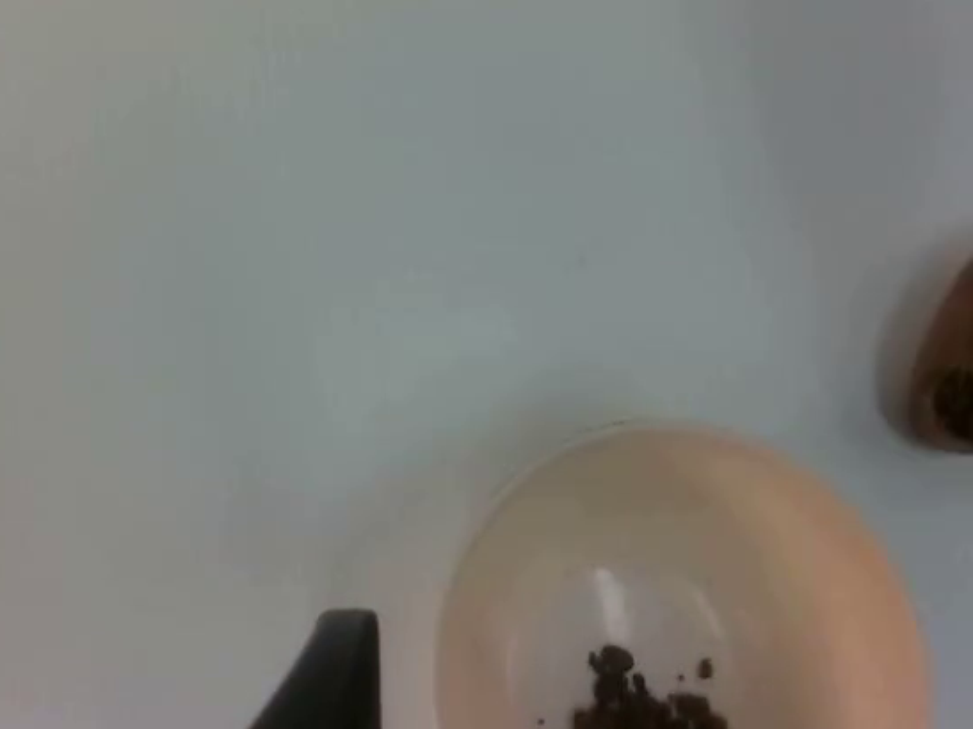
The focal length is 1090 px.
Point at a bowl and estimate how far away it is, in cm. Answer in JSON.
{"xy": [682, 546], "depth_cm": 36.8}
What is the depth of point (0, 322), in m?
0.371
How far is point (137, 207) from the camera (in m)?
0.386
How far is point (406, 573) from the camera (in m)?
0.367
